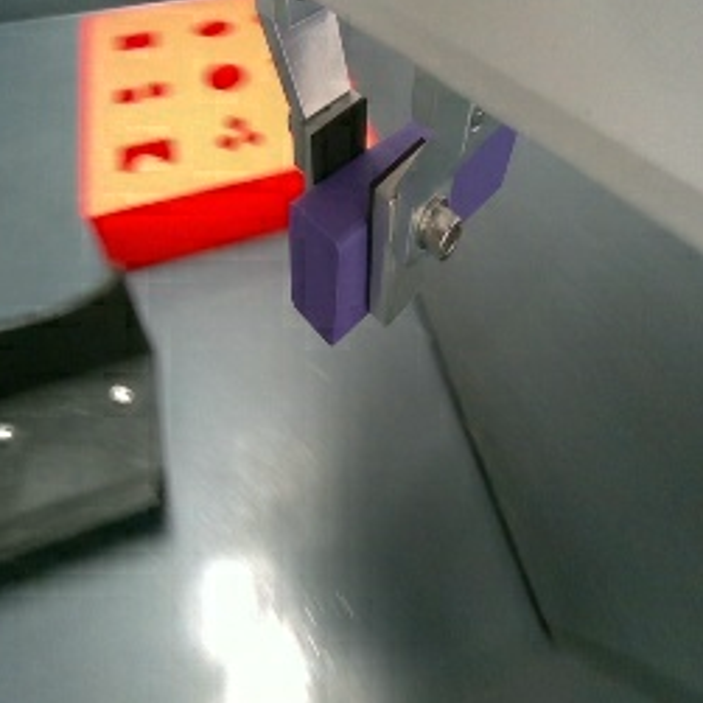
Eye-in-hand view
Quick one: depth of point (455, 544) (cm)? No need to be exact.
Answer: 28
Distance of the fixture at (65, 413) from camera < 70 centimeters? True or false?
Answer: true
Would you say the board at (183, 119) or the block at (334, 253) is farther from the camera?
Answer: board
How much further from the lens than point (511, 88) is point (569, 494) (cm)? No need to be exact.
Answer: 19
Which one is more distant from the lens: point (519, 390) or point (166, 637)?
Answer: point (519, 390)
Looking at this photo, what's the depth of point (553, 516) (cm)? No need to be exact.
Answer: 26
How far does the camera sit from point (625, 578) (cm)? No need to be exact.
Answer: 23
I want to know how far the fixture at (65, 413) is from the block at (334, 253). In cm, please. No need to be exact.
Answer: 26
